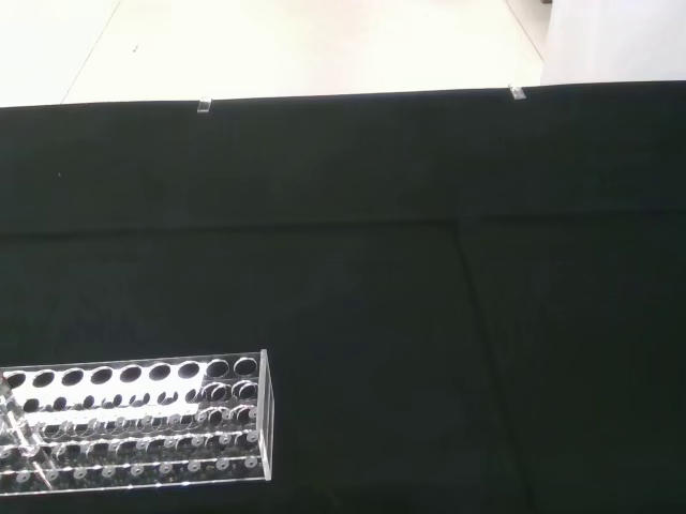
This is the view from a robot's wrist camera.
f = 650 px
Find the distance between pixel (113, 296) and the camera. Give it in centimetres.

Approximately 71.4 cm.

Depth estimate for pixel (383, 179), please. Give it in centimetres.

Approximately 87.2 cm.

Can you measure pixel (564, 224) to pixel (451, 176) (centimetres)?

Approximately 16.2 cm.

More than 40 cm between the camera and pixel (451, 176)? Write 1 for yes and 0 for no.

1

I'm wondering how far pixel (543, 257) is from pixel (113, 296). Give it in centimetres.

Approximately 48.1 cm.

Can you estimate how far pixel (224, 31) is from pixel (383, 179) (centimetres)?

Approximately 196.4 cm.

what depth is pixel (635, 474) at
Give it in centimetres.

Approximately 54.5 cm.

